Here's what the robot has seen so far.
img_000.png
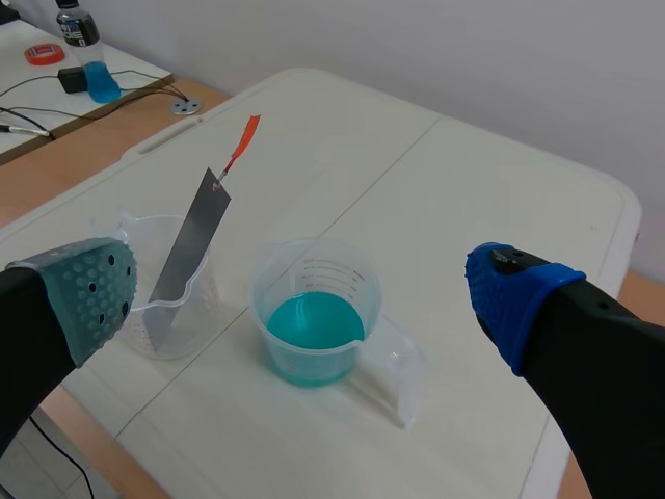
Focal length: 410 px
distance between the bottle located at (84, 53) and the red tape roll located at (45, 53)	0.321 m.
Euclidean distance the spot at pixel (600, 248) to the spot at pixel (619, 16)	0.308 m.
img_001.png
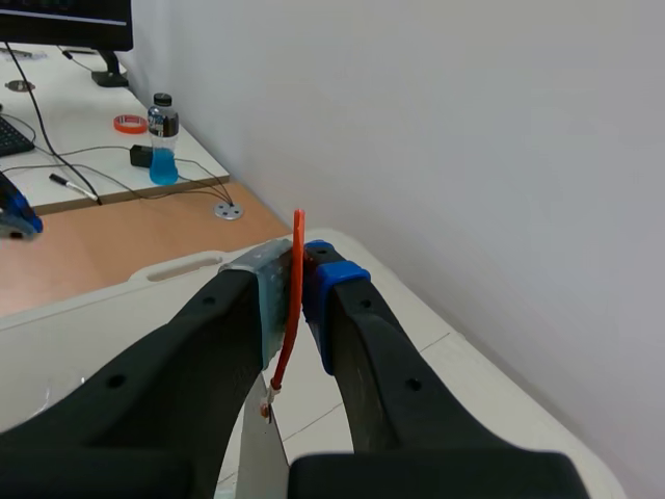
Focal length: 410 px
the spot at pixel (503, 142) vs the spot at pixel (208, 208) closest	The spot at pixel (503, 142).
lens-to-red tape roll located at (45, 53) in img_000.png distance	1.088 m.
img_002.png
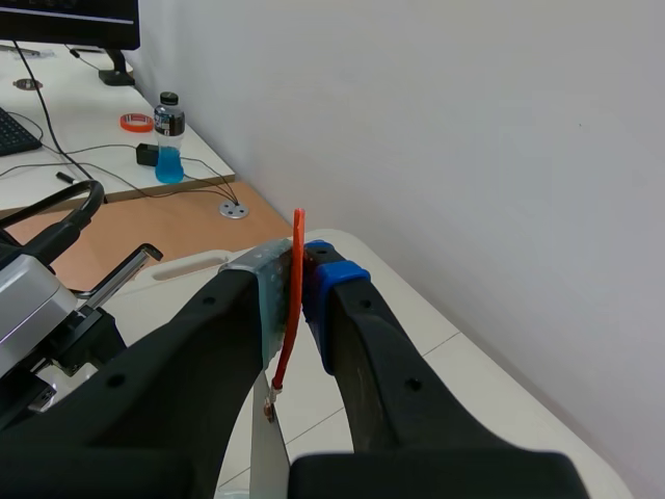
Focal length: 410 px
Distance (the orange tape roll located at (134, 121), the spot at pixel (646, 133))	1.262 m.
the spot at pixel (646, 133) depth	0.460 m.
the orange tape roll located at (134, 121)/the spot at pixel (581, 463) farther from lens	The orange tape roll located at (134, 121).
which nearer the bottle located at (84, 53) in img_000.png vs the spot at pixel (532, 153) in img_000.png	The spot at pixel (532, 153) in img_000.png.
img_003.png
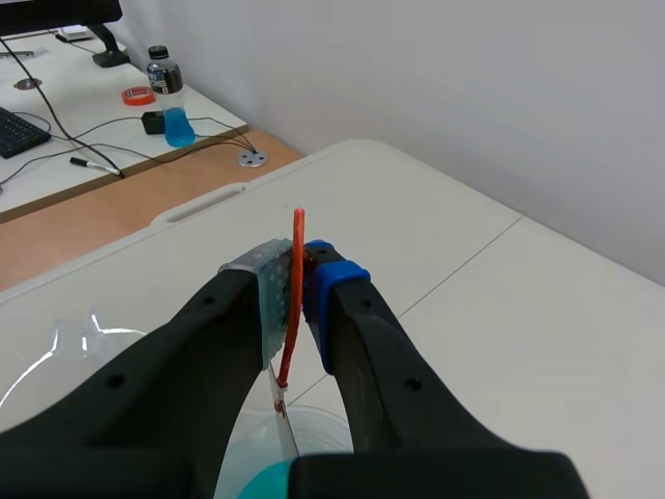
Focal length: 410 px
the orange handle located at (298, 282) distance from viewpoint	0.118 m.
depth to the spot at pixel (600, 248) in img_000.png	0.435 m.
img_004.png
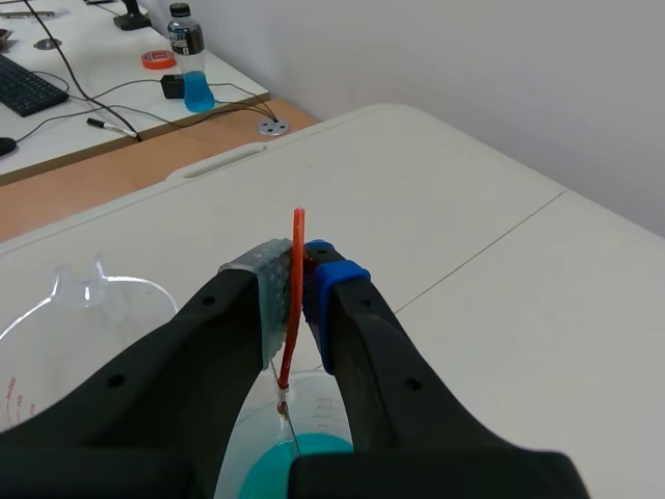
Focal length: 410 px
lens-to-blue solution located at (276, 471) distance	0.220 m.
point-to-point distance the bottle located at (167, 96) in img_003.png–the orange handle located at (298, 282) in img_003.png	0.947 m.
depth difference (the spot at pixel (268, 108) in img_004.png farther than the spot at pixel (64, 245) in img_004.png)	0.629 m.
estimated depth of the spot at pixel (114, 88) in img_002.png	1.382 m.
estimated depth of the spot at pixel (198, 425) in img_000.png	0.302 m.
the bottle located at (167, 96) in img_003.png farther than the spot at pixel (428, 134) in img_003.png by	0.221 m.
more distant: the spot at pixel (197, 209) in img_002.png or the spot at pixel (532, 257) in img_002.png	The spot at pixel (197, 209) in img_002.png.
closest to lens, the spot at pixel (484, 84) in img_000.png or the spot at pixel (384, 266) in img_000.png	The spot at pixel (384, 266) in img_000.png.
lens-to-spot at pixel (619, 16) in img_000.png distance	0.503 m.
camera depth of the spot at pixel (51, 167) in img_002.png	0.968 m.
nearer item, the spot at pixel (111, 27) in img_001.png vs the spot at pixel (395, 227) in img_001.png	The spot at pixel (395, 227) in img_001.png.
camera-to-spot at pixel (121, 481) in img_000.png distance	0.293 m.
